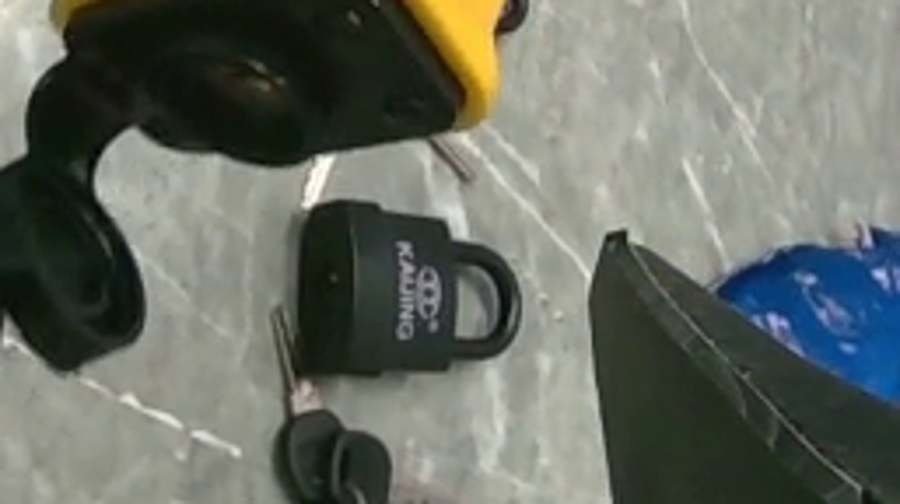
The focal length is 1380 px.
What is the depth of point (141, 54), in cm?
14.6
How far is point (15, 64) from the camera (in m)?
0.418
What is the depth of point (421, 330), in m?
0.455
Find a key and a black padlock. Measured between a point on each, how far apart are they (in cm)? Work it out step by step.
Key: at (362, 470), depth ≈ 44.8 cm
Black padlock: at (376, 274), depth ≈ 44.4 cm
Difference across the image ≈ 6.4 cm
Depth difference = 44.8 - 44.4 = 0.4 cm
Distance = √(difference across the image² + depth difference²) = √(6.4² + 0.4²) = 6.4 cm
